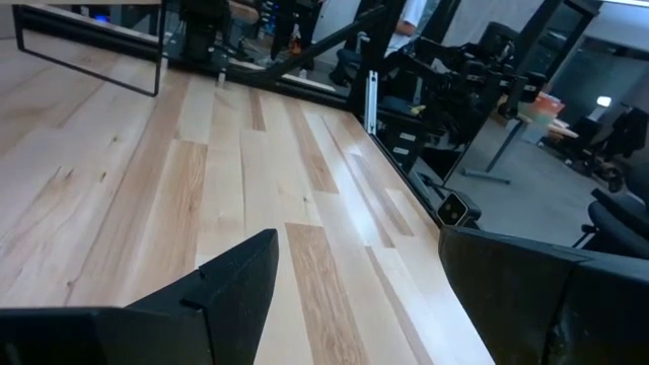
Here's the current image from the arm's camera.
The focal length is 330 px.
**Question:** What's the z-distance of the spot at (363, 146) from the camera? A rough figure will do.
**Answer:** Its depth is about 67 cm.

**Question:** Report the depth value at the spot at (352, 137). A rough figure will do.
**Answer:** The camera is 70 cm from the spot at (352, 137).

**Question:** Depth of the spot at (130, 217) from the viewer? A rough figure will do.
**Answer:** Looks like 30 cm.

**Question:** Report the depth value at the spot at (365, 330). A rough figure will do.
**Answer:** Roughly 28 cm.

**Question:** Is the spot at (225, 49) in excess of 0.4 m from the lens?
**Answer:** Yes

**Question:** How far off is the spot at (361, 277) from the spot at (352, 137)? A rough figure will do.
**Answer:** Straight line: 41 cm.

